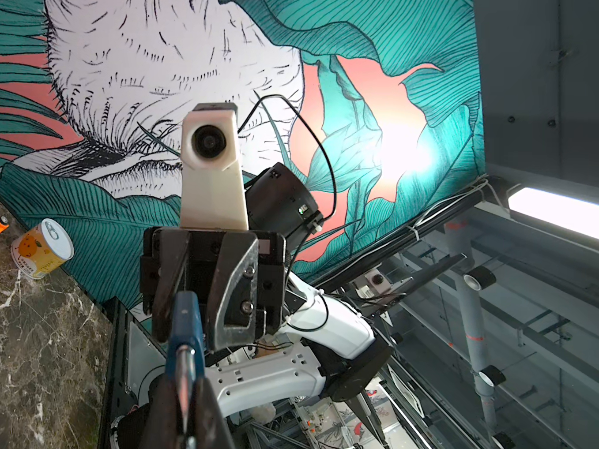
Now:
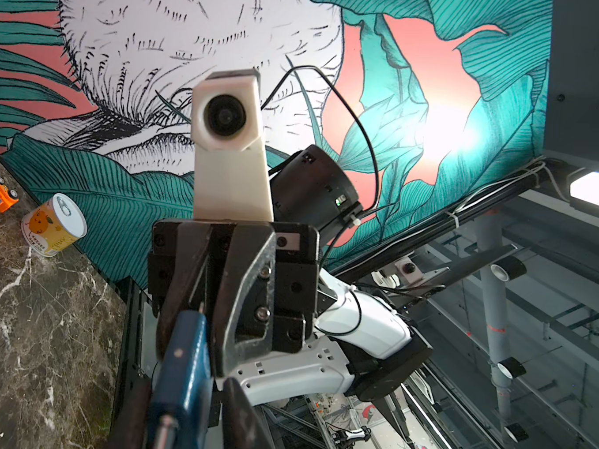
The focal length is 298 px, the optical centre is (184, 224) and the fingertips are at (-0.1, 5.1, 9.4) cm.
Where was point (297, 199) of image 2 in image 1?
[266, 210]
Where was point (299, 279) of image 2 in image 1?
[269, 278]
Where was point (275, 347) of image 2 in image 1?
[256, 336]
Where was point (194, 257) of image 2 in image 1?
[177, 257]
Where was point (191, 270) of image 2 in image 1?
[176, 268]
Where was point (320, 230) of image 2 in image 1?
[286, 236]
